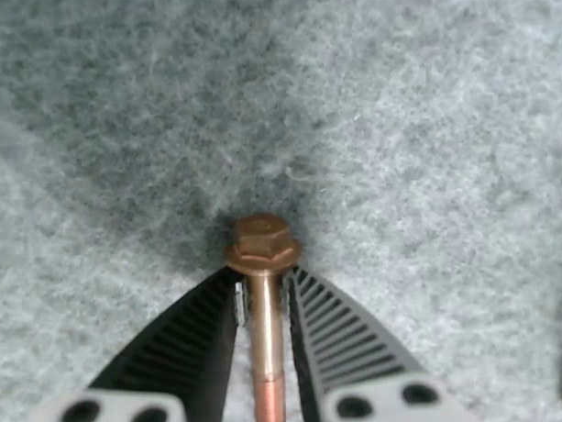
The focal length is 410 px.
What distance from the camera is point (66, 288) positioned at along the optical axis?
115mm

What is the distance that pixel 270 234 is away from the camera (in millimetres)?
106

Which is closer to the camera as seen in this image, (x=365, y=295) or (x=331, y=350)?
(x=331, y=350)

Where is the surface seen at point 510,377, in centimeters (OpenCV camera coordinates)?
(7.7, 5.6, 14.0)

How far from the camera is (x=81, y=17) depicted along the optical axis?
0.319ft

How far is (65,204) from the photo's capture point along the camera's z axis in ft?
0.357

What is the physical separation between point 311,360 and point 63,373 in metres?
0.081

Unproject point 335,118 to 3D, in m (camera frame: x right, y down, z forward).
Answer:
(0.014, -0.024, 0.110)

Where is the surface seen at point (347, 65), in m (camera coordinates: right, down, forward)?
(0.017, -0.037, 0.106)

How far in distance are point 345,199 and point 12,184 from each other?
0.088 meters

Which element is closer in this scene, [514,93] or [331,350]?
[331,350]

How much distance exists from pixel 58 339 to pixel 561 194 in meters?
0.153

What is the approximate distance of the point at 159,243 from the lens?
11.4 cm

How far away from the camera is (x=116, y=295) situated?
0.118 metres

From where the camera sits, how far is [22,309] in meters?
0.116

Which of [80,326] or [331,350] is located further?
[80,326]

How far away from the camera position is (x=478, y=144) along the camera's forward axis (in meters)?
0.116

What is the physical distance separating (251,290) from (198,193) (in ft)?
0.099

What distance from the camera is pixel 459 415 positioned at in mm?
70

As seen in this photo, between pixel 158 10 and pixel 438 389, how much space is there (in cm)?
10.1
